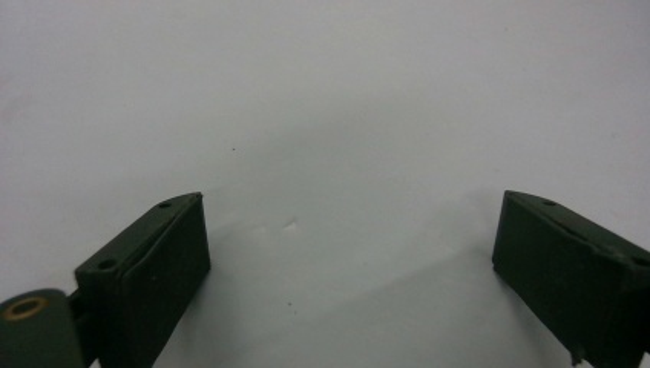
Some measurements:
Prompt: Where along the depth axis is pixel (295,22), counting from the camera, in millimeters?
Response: around 156 mm

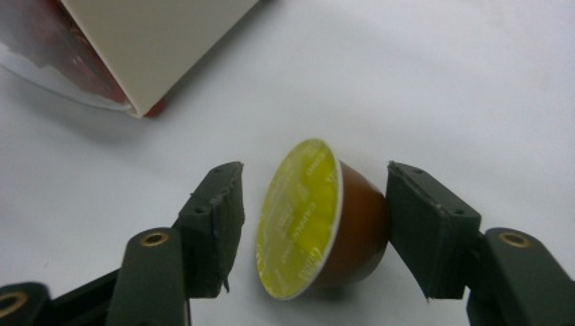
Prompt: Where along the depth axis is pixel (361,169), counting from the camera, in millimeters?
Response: around 143 mm

